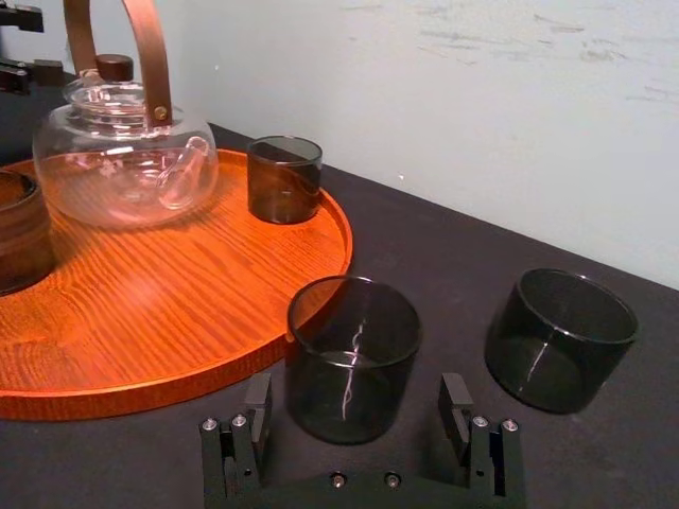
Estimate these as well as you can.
- What's the z-distance of the surface at (432, 65) from the camera? Reply in plain English.
- The surface at (432, 65) sits about 41.3 cm away.
- Which object has the greater depth, the surface at (412, 225) or the surface at (268, 57)? Reply in plain English.
- The surface at (268, 57), it's more distant.
- Determine whether the surface at (179, 363) is located at a distance greater than 13 cm from the camera.
- yes
- How far off is the surface at (266, 350) from whoever took this picture? Reply in plain English.
- The depth is 23.7 cm.
